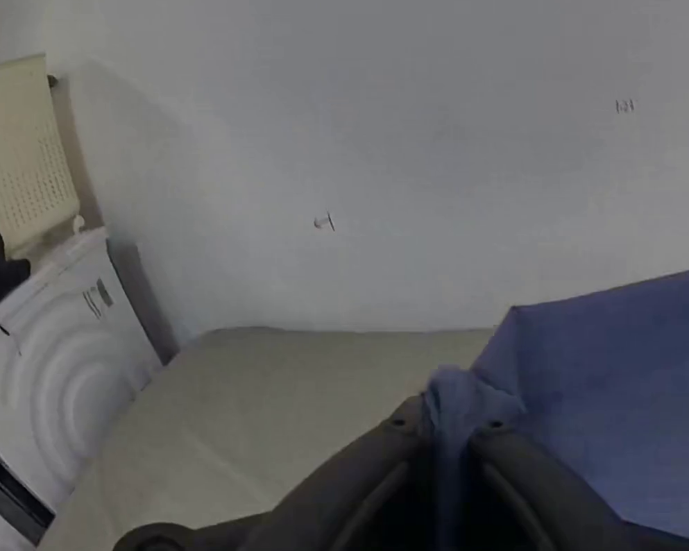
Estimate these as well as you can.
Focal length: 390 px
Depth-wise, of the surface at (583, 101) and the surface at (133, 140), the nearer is the surface at (583, 101).
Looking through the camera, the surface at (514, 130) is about 65.6 centimetres away.
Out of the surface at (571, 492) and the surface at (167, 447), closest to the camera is the surface at (571, 492).
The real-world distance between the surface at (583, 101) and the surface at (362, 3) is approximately 46.0 centimetres.
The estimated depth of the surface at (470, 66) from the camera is 62.2 centimetres.
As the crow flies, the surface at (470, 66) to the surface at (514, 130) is 14.9 centimetres.
